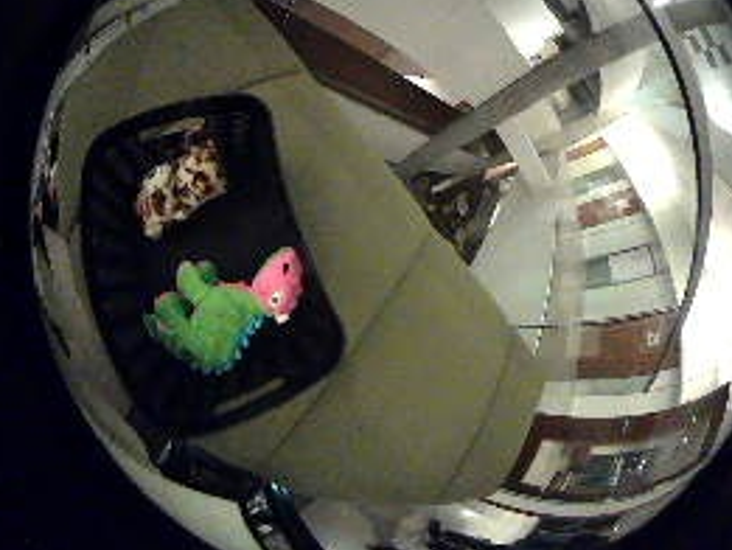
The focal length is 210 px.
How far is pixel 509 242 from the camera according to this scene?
3.302 m

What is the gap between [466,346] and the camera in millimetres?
581

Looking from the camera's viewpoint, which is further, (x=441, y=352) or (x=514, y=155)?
(x=514, y=155)

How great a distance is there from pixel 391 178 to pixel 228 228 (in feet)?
1.250

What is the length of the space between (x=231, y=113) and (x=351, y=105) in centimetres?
429.9

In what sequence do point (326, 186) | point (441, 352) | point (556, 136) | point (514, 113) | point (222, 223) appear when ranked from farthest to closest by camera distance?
point (556, 136), point (514, 113), point (441, 352), point (326, 186), point (222, 223)

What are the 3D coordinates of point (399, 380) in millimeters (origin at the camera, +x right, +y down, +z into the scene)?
(67, 242, 467)

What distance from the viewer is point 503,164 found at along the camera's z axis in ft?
15.065

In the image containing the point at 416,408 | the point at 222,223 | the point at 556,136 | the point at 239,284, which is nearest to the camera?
the point at 239,284

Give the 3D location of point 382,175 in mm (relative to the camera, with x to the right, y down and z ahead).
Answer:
(36, -243, 480)

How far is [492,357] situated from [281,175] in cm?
78.0

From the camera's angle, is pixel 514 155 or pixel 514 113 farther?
pixel 514 155

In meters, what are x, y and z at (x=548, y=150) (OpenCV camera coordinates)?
(4.898, -3.161, 3.609)

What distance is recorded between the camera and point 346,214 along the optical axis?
431mm

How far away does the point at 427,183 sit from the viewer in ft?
17.429

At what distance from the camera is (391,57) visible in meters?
3.042

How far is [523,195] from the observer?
3.884 m

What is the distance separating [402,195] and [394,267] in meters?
0.191

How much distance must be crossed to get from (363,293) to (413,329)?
0.515 ft

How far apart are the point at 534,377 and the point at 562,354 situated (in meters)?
1.671

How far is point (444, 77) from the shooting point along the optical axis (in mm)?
2564

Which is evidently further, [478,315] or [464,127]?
[464,127]

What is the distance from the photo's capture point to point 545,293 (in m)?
2.166
